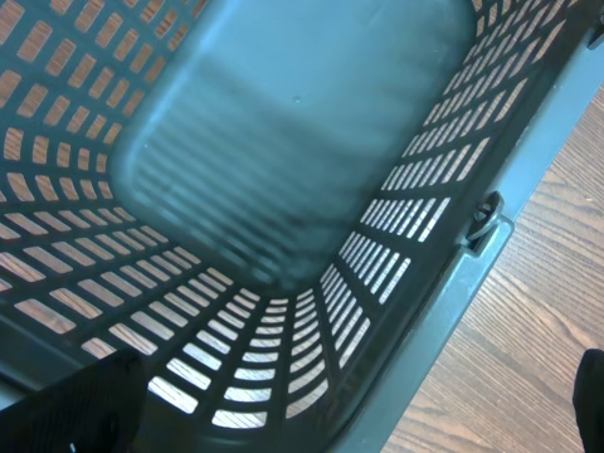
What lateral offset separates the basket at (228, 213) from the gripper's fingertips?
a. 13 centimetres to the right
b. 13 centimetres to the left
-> b.
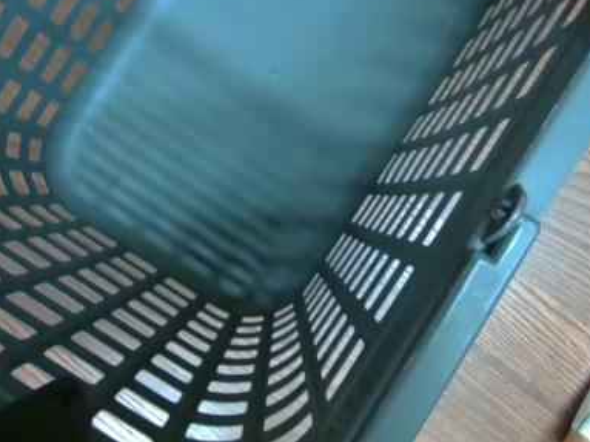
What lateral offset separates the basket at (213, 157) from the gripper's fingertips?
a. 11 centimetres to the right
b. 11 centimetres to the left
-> b.
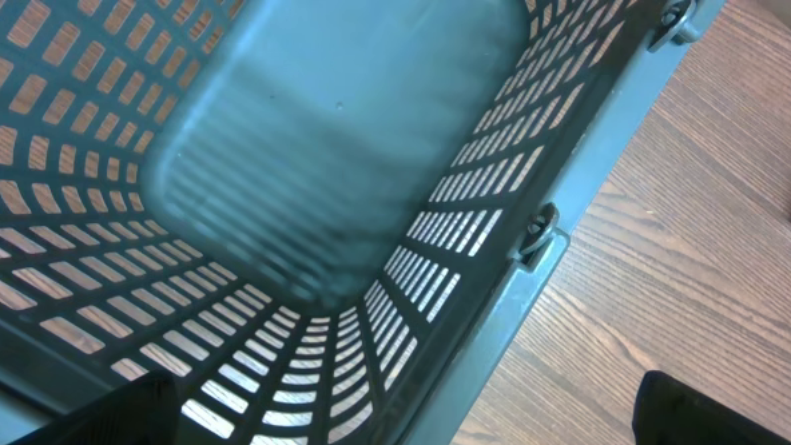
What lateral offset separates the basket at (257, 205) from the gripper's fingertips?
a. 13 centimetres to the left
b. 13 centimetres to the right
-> a.
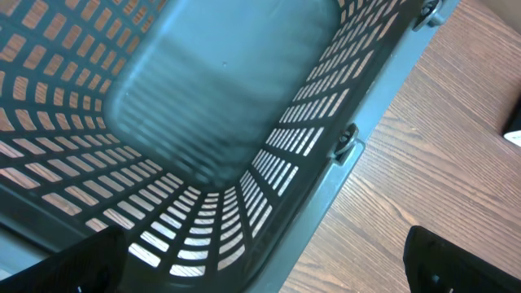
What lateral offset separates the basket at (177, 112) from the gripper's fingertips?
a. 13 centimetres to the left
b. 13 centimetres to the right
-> a.
